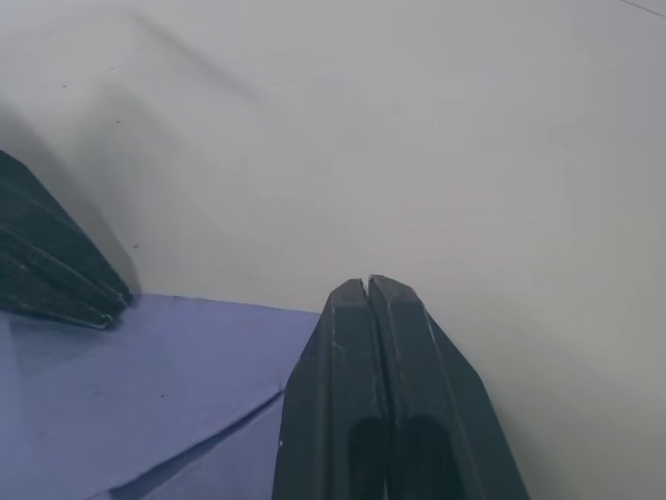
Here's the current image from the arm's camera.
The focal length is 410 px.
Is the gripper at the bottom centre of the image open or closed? Closed, or very nearly so
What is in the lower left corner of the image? It is a flat, bluish-purple sheet of material with a crease or fold in it.
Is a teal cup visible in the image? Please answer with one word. No
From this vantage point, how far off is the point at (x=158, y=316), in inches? 4.0 inches
